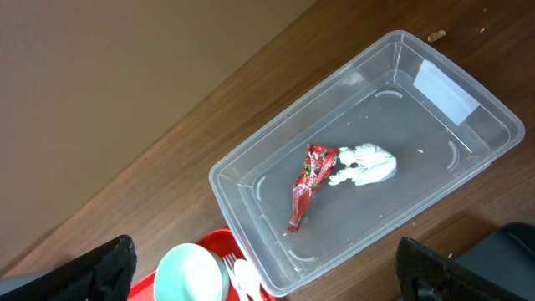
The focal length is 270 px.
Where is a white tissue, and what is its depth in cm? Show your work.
Position in the image: (376, 161)
Edge pixels: (362, 145), (362, 184)
Span in the image = 184 - 145 = 39 px
Physical span ≈ 5.4 cm
Distance = focal length * physical span / span in the image = 270 * 5.4 / 39 = 37.4 cm
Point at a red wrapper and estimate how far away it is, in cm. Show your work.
Position in the image: (322, 155)
Edge pixels: (293, 232), (324, 146)
Span in the image = sqrt((324 - 293)^2 + (232 - 146)^2) = 91 px
Physical span ≈ 13.5 cm
Distance = focal length * physical span / span in the image = 270 * 13.5 / 91 = 40.1 cm
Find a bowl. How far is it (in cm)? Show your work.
Position in the image: (192, 275)
Edge pixels: (156, 272), (226, 272)
Span in the image = 226 - 156 = 70 px
Physical span ≈ 11.0 cm
Distance = focal length * physical span / span in the image = 270 * 11.0 / 70 = 42.4 cm
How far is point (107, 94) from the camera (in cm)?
42.3
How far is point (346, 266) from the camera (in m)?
0.37
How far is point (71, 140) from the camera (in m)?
0.45
